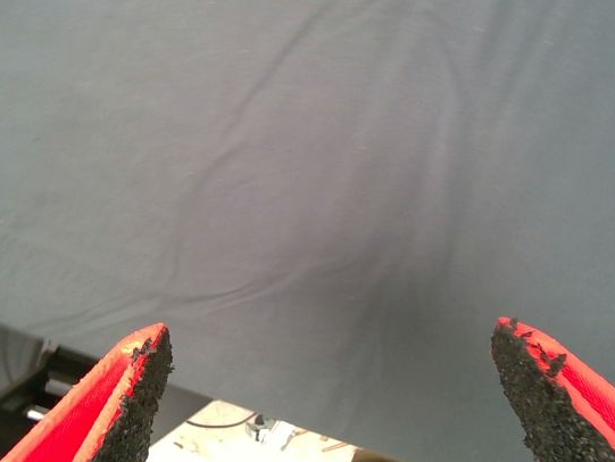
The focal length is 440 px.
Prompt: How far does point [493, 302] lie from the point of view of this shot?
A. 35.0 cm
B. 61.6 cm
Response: A

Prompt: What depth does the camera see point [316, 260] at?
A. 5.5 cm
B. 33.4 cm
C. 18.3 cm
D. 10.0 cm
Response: B

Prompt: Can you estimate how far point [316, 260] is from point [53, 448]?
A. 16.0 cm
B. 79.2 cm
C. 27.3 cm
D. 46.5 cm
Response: C

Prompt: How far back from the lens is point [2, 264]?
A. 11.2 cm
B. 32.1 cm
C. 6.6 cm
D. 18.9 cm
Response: B

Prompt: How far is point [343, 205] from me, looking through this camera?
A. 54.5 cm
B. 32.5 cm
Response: B

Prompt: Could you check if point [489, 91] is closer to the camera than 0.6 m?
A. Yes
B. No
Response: A

